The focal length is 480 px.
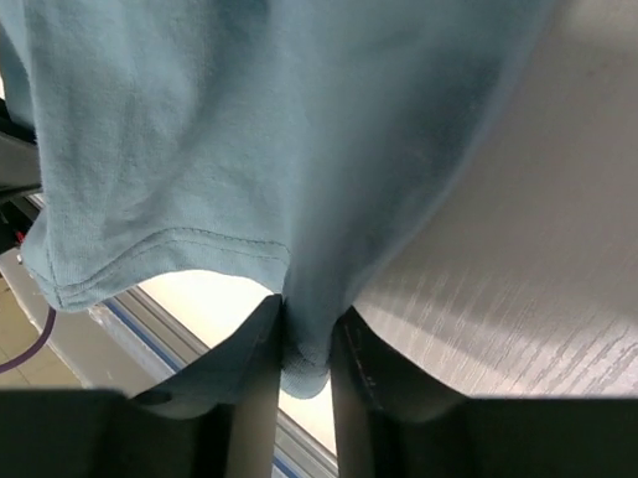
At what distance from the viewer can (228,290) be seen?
0.22m

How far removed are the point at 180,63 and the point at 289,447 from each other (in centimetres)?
23.3

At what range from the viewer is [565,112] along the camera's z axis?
92 millimetres

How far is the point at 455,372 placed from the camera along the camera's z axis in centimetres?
14.8

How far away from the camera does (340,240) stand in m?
0.12

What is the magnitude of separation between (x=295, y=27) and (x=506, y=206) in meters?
0.06

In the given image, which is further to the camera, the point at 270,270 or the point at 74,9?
the point at 270,270

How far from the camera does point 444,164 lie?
0.348 ft

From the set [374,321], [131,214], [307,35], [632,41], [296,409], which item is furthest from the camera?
[296,409]

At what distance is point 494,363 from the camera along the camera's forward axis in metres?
0.14

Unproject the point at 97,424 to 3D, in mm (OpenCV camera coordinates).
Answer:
(-15, 13, 32)

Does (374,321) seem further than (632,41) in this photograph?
Yes

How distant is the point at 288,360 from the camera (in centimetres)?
14.2

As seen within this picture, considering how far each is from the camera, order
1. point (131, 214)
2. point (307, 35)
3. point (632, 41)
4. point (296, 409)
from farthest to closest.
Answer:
point (296, 409) → point (131, 214) → point (307, 35) → point (632, 41)

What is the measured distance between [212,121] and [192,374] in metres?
0.07

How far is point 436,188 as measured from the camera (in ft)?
0.36

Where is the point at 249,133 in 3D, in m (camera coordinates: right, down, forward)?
(-0.019, -0.029, 0.130)

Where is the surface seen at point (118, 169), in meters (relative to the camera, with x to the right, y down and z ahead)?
(-0.050, -0.018, 0.118)

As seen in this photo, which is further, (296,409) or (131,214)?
(296,409)

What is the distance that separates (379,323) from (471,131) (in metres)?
0.08

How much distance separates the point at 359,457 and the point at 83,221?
93mm

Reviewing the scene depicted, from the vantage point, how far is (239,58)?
0.11 m

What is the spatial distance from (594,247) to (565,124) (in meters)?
0.03
